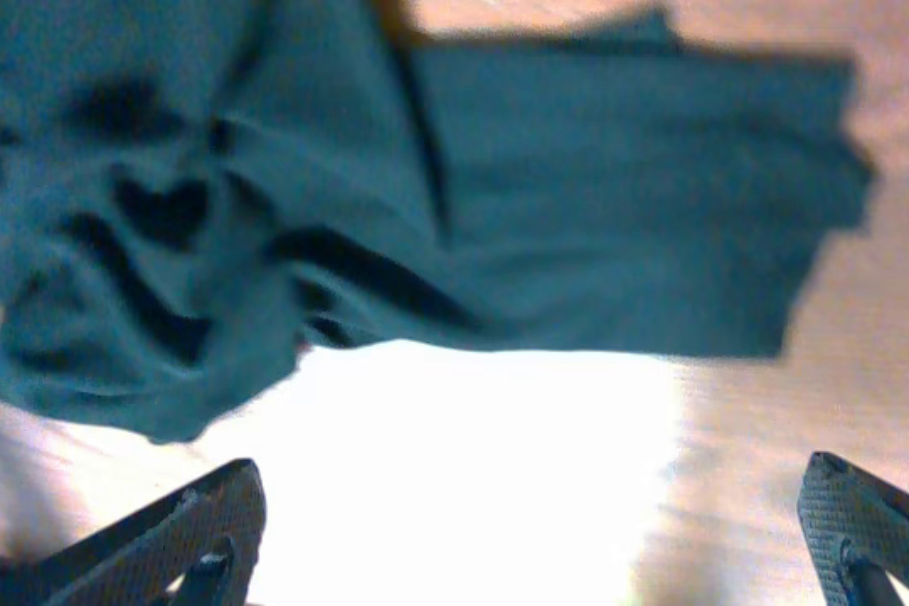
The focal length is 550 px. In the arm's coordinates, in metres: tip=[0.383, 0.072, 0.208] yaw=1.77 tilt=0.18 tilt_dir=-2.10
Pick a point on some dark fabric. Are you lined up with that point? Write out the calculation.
Dark fabric: at (280, 184)
Spot straight below the gripper: (581, 244)
Offset right in the picture ≈ -0.167 m
Offset up in the picture ≈ 0.031 m
Picture right, in the arm's axes = (cos(yaw), sin(yaw)) = (cos(1.77), sin(1.77)) = (-0.198, 0.980)
Picture up, in the arm's axes = (-sin(yaw), cos(yaw)) = (-0.980, -0.198)
Move = offset right * picture right + offset up * picture up = -0.167 * (-0.198, 0.980) + 0.031 * (-0.980, -0.198) = (0.003, -0.170) m
New position = tip + move = (0.383, 0.072) + (0.003, -0.170) = (0.386, -0.098) m
Length of the move = sqrt(0.003^2 + (-0.170)^2) = 0.170 m
Lined up (within 0.02 m)? 0.170 >= 0.02, so no
